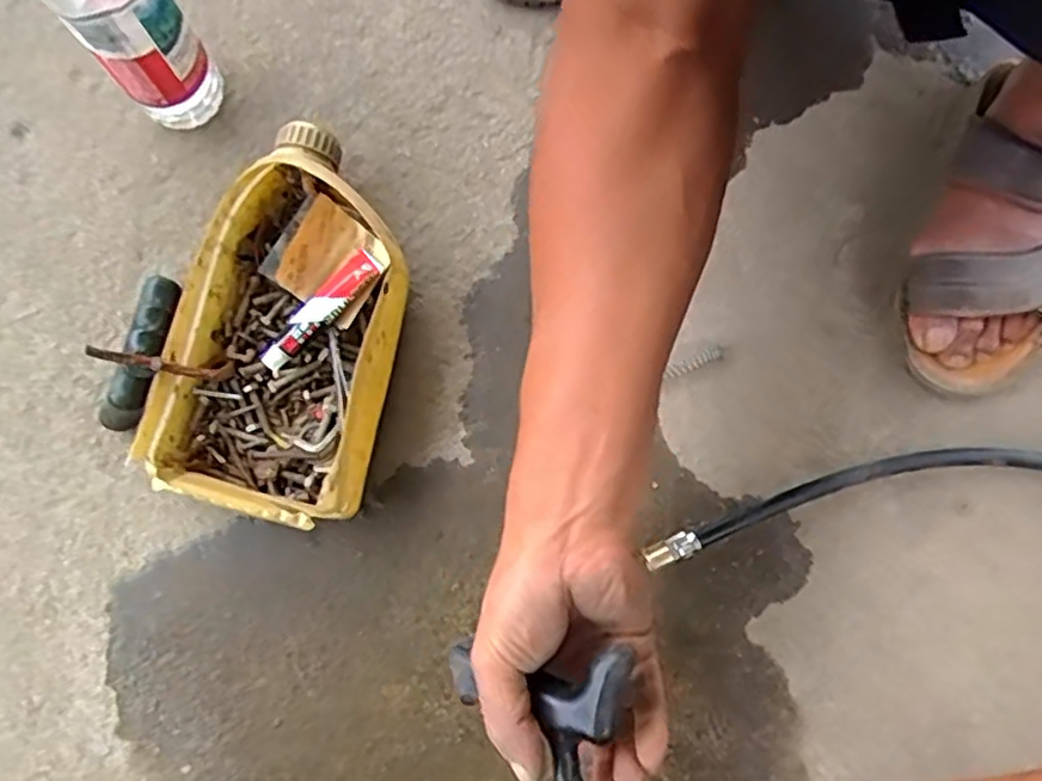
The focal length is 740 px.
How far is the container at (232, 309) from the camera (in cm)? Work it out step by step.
Opposite edges: (330, 132), (219, 507)
Physical size: about 26.1 cm
Size in pixels = sqrt((330 - 219)^2 + (507 - 132)^2) = 391 px
Distance = focal length * physical size / size in pixels = 740 * 26.1 / 391 = 49.4 cm
